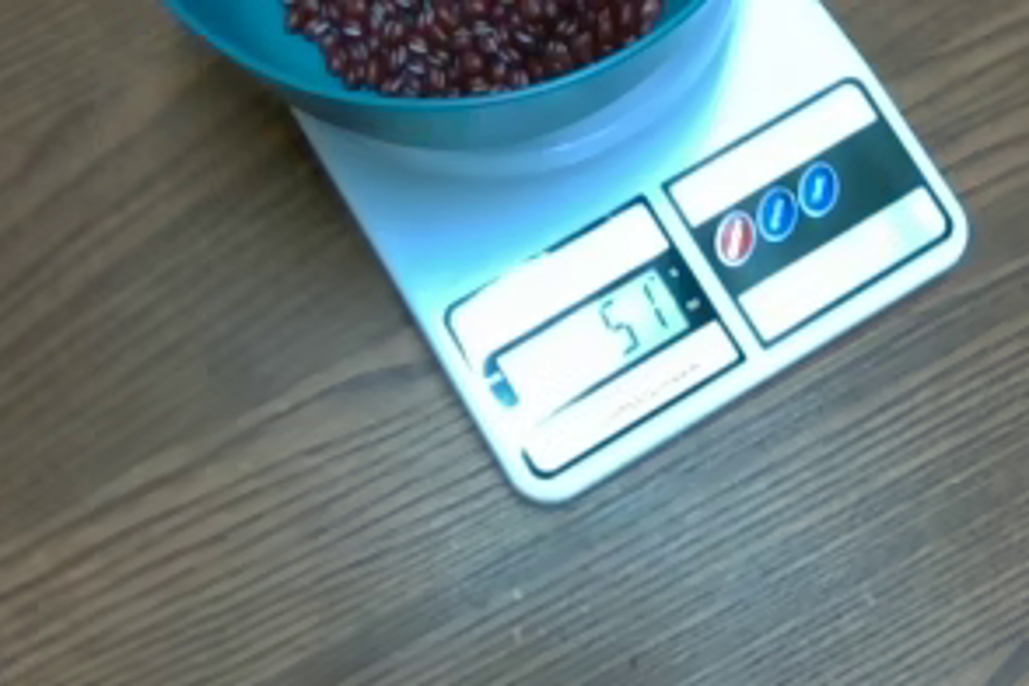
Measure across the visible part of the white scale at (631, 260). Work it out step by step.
Physical size ≈ 15.0 cm
Edge pixels: (417, 317), (859, 60)
Size in the image = sqrt((859 - 417)^2 + (317 - 60)^2) = 511 px
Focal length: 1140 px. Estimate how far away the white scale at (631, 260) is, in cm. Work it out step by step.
Depth = focal length * physical size / size in the image = 1140 * 15.0 / 511 = 33.5 cm
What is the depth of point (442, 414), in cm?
33.4
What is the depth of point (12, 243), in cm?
35.3
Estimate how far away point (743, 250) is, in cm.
32.6
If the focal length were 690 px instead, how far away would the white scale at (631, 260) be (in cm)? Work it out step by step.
Depth = focal length * physical size / size in the image = 690 * 15.0 / 511 = 20.3 cm
